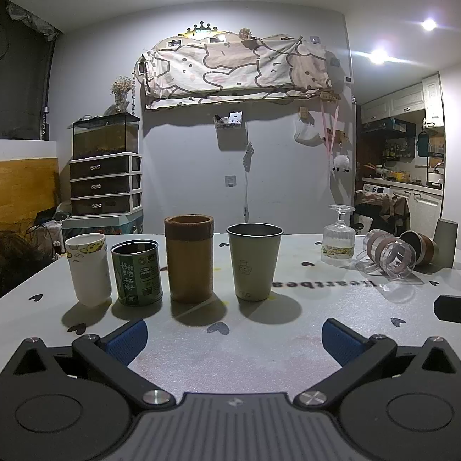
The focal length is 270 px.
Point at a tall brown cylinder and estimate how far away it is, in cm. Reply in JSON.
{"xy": [189, 257], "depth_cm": 35.8}
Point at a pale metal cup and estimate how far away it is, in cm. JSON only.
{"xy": [255, 261], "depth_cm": 36.3}
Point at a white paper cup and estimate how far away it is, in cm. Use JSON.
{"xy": [89, 269], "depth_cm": 32.9}
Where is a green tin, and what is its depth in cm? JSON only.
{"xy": [136, 272], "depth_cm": 35.0}
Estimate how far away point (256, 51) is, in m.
1.029
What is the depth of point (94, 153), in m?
1.051
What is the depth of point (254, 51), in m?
1.027
